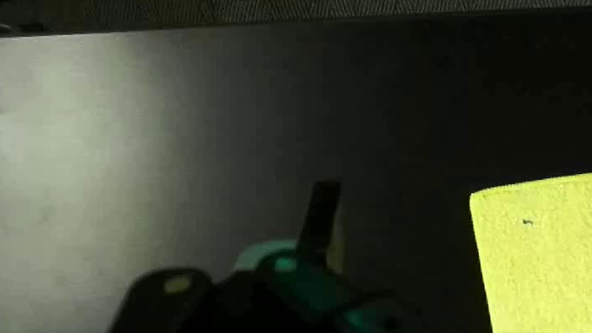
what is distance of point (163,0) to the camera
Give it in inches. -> about 55.8 in
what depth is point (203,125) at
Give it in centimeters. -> about 52.7 cm
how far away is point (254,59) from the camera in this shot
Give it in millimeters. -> about 502 mm
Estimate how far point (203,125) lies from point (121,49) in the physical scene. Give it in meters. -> about 0.088 m
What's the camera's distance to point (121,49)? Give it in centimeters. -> about 51.8 cm
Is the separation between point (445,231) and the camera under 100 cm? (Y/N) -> Y
